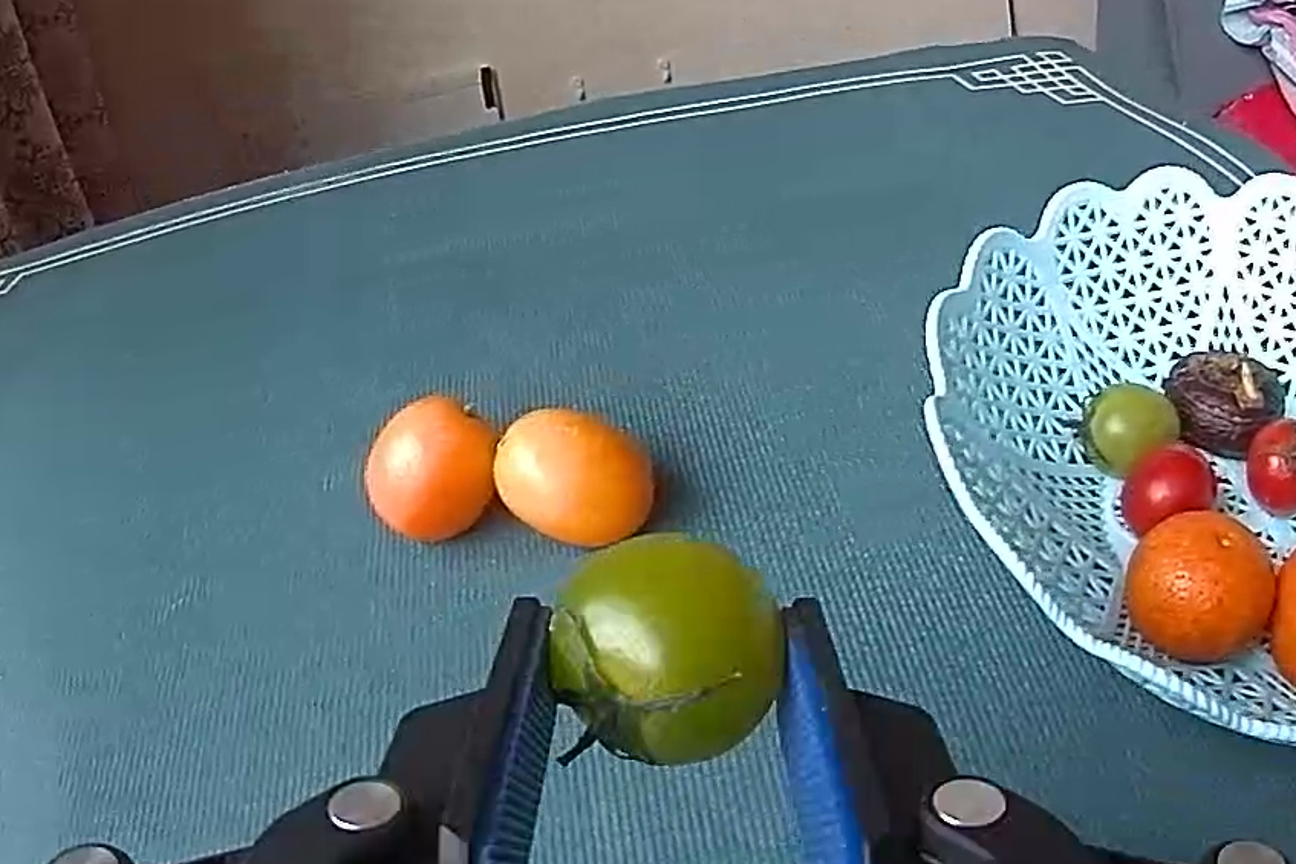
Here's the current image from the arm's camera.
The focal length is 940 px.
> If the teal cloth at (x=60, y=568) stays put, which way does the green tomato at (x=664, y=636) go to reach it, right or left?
left
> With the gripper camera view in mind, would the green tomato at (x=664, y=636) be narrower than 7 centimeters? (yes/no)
yes
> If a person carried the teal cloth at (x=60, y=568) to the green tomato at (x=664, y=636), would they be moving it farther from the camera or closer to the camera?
closer
